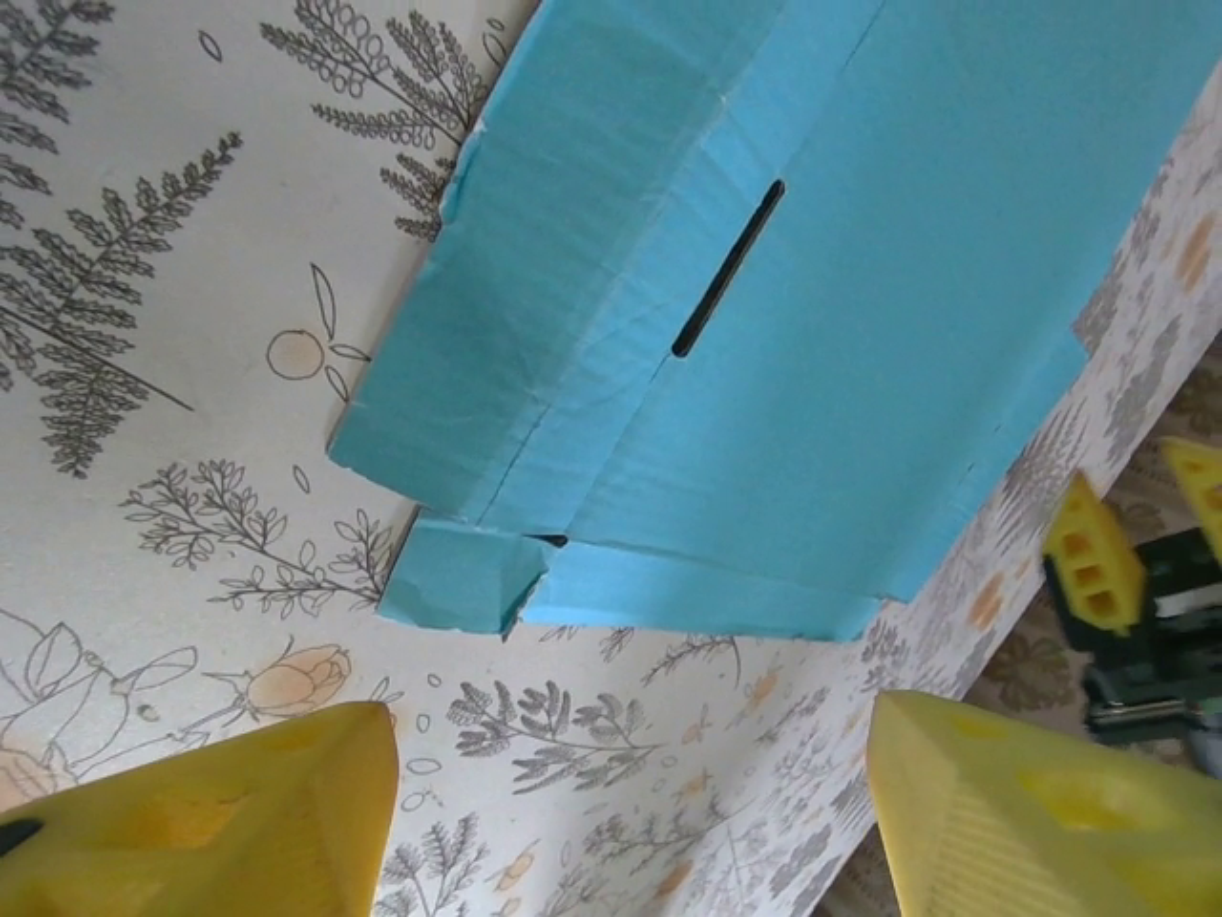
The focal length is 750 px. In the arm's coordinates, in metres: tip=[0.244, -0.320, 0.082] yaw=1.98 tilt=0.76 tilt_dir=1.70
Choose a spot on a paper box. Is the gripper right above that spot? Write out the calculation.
Paper box: pixel (732, 339)
Spot straight below the gripper: (384, 497)
Gap right in the image ≈ 0.078 m
Gap up in the image ≈ 0.007 m
Image right, in the arm's axes = (cos(yaw), sin(yaw)) = (cos(1.98), sin(1.98)) = (-0.398, 0.917)
Image up, in the arm's axes = (-sin(yaw), cos(yaw)) = (-0.917, -0.398)
Move = gap right · image right + gap up · image up = 0.078 · (-0.398, 0.917) + 0.007 · (-0.917, -0.398) = (-0.037, 0.069) m
New position = tip + move = (0.244, -0.320) + (-0.037, 0.069) = (0.207, -0.251) m
Length of the move = √((-0.037)² + 0.069²) = 0.078 m
Lined up (within 0.02 m)? 0.078 ≥ 0.02, so no
